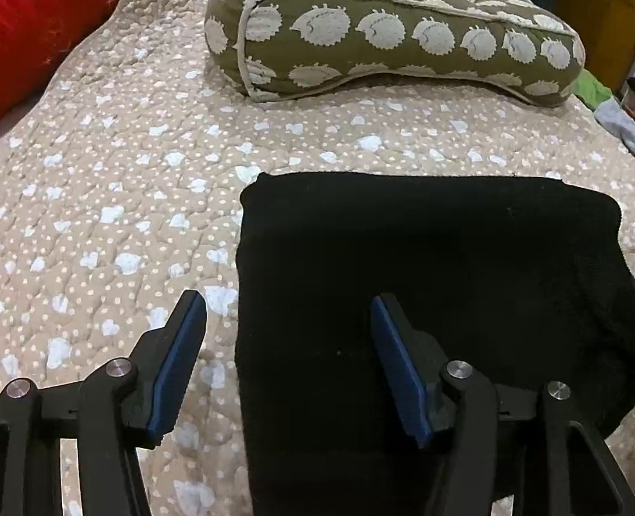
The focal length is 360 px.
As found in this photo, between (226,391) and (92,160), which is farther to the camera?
(92,160)

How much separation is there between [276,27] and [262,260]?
0.646 ft

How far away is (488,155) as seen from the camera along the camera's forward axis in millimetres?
267

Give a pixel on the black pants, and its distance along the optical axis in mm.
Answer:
[425,300], 131 mm

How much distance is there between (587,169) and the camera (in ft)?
0.896

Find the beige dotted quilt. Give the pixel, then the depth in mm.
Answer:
(88, 196), 209 mm

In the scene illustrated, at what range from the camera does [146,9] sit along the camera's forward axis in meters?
0.342

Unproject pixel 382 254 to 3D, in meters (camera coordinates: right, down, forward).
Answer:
(0.025, -0.001, 0.137)

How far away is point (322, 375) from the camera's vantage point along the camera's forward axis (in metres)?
0.116

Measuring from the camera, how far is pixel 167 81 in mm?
307

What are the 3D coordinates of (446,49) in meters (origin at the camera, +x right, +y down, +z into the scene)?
(0.120, -0.181, 0.266)

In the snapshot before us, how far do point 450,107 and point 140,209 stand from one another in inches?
11.05

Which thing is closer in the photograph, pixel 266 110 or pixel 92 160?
pixel 92 160

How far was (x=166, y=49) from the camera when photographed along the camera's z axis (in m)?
0.349

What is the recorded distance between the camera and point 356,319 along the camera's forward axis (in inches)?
4.95

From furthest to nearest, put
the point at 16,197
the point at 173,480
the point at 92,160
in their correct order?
the point at 92,160
the point at 16,197
the point at 173,480

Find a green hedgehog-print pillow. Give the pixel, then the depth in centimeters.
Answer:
[384, 33], 24.6 centimeters

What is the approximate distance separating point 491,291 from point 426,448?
85mm

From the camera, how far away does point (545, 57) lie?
10.64 inches

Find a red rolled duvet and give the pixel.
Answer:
(1, 10)
